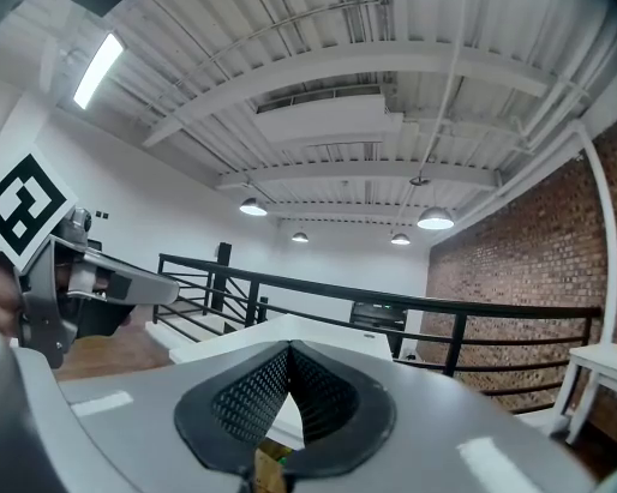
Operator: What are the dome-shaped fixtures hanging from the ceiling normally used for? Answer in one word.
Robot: Lighting
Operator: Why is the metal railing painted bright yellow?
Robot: The railing is actually black, not yellow.
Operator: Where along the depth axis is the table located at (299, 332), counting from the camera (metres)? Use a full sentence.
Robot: The z-distance from the camera to the table located at (299, 332) is 0.79 m.
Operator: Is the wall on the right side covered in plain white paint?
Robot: No, it's brick.
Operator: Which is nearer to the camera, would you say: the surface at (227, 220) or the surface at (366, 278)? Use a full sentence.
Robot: Between the surface at (227, 220) and the surface at (366, 278), the one more in the foreground is the surface at (227, 220).
